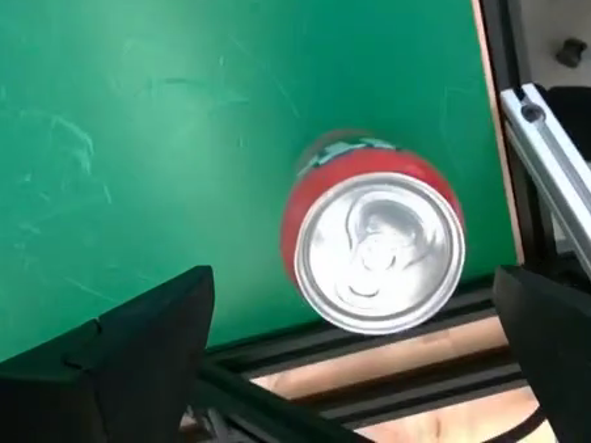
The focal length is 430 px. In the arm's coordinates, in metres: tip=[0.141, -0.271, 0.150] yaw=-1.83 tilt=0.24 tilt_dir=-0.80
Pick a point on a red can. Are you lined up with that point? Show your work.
Red can: pixel (371, 232)
Where the gripper would land: (328, 246)
Gap right in the picture ≈ 0.015 m
Gap up in the picture ≈ 0.004 m
Picture right, in the arm's axes = (cos(yaw), sin(yaw)) = (cos(-1.83), sin(-1.83)) = (-0.256, -0.967)
Picture up, in the arm's axes = (-sin(yaw), cos(yaw)) = (0.967, -0.256)
Move = gap right * picture right + gap up * picture up = 0.015 * (-0.256, -0.967) + 0.004 * (0.967, -0.256) = (0.000, -0.016) m
Target = tip + move = (0.141, -0.271) + (0.000, -0.016) = (0.141, -0.287) m
Distance to move = sqrt(0.000^2 + (-0.016)^2) = 0.016 m
Lined up (within 0.02 m)? 0.016 < 0.02, so yes
